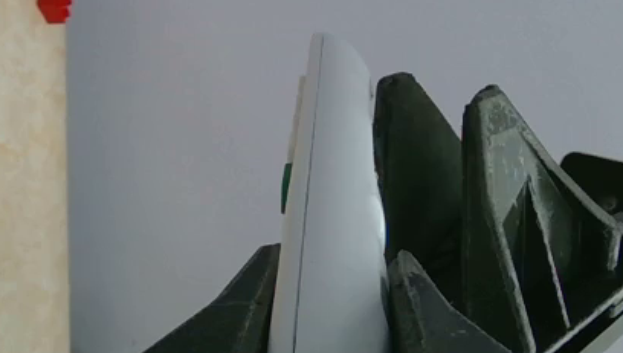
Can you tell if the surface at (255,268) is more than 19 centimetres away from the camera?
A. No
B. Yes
A

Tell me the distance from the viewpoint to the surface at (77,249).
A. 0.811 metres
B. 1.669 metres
A

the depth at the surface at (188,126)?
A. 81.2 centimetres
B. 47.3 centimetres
A

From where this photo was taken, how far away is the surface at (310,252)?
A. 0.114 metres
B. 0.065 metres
A

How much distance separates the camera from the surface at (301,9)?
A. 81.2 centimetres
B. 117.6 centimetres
A

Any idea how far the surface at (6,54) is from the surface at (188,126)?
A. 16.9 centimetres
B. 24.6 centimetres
B

